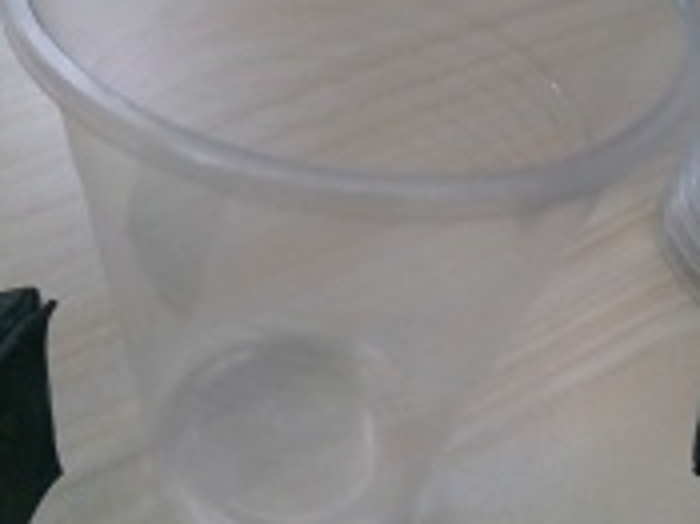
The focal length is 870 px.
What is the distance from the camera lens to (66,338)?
16.6 centimetres

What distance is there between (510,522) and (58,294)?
0.320 ft

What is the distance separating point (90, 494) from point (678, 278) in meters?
0.135

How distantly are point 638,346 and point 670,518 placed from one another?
39 millimetres

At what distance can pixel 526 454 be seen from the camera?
164mm

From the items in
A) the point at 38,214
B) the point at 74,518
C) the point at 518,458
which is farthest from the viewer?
the point at 38,214

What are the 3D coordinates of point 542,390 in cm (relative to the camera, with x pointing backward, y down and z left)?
(-17.4, 2.5, -3.8)

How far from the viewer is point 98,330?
6.63 inches

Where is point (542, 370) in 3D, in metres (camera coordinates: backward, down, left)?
(-0.177, 0.022, -0.038)

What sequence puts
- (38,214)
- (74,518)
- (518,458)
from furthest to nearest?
(38,214), (518,458), (74,518)

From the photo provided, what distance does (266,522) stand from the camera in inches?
5.77

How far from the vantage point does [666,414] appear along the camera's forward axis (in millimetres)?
175

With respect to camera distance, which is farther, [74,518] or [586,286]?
[586,286]

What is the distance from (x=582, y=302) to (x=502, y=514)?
5.7 cm

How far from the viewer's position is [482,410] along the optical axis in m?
0.169

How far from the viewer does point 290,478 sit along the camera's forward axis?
15.3 cm

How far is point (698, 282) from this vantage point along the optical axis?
7.66 inches

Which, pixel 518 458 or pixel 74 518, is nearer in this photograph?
pixel 74 518

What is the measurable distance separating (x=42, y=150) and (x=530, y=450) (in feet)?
0.421

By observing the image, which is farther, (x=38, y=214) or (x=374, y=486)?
(x=38, y=214)

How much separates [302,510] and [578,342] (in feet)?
0.231

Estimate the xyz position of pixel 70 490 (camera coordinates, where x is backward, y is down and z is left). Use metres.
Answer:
(-0.145, 0.039, 0.048)

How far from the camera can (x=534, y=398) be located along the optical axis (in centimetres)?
17.3
